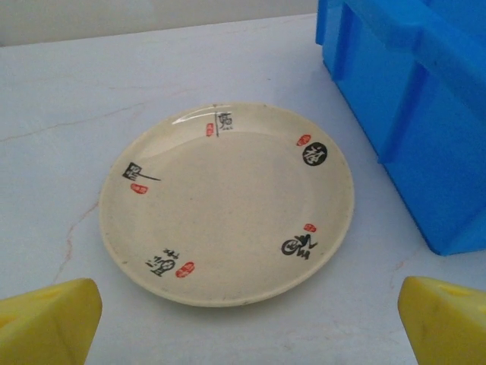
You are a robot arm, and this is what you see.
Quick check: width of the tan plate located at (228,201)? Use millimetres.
Approximately 145 millimetres.
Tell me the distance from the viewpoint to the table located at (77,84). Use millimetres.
Approximately 296 millimetres.
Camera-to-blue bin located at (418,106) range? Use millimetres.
Approximately 143 millimetres.
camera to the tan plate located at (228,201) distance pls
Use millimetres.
Approximately 191 millimetres.
